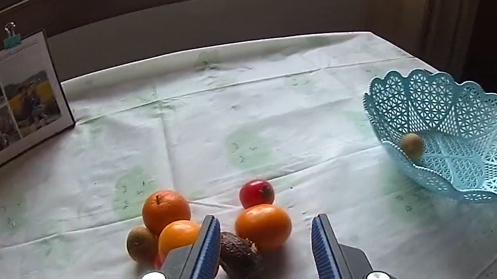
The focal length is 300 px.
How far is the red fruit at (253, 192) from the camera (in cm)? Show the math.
True span ~ 2.9 cm
Opposite edges: (238, 196), (273, 189)
Span in the image = sqrt((273 - 238)**2 + (196 - 189)**2) = 36 px
Depth = focal length * true span / span in the image = 300 * 2.9 / 36 = 24.2 cm
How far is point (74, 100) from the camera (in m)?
0.400
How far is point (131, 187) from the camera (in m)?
0.272
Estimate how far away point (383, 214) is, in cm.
24.3
